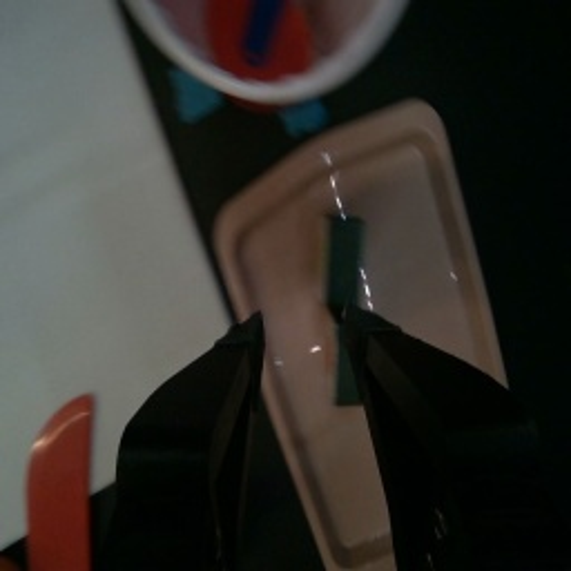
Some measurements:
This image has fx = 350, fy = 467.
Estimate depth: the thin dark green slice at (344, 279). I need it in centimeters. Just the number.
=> 19.4
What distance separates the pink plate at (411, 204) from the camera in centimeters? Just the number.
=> 21.8
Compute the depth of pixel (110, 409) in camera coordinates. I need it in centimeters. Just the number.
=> 21.9
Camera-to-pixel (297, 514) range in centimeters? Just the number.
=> 23.6
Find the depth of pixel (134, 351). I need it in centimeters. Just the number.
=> 21.7
